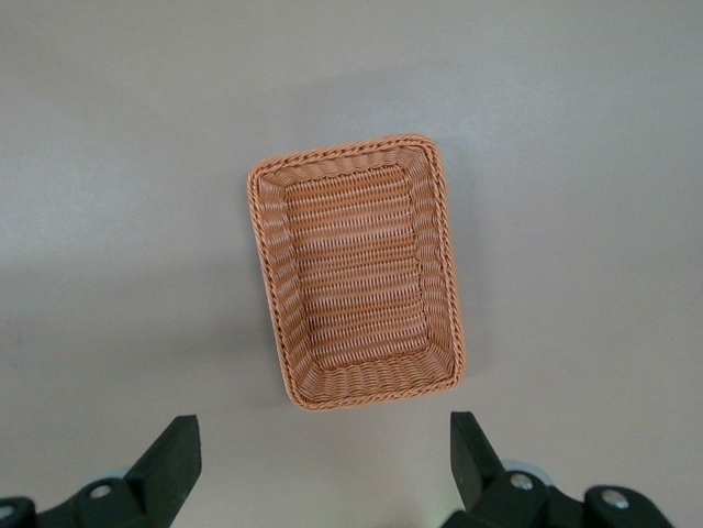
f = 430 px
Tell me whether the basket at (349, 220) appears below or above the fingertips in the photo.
above
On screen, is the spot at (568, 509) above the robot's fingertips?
no
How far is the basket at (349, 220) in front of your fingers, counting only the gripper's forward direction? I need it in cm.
44.0
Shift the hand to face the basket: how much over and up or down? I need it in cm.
0.9 to the right; 7.2 up
